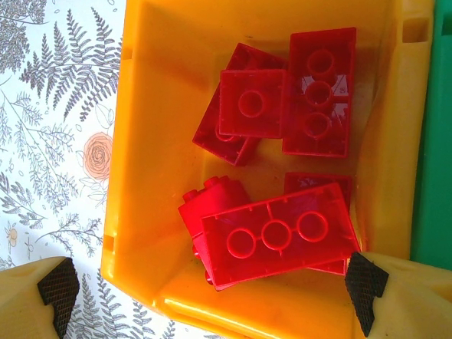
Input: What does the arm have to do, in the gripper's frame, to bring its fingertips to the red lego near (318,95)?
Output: right 0.054 m, up 0.036 m, forward 0.077 m
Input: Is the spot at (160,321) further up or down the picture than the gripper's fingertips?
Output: down
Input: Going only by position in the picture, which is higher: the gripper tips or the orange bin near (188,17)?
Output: the orange bin near (188,17)
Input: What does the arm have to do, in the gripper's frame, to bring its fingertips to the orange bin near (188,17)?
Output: left 0.010 m, up 0.071 m, forward 0.090 m
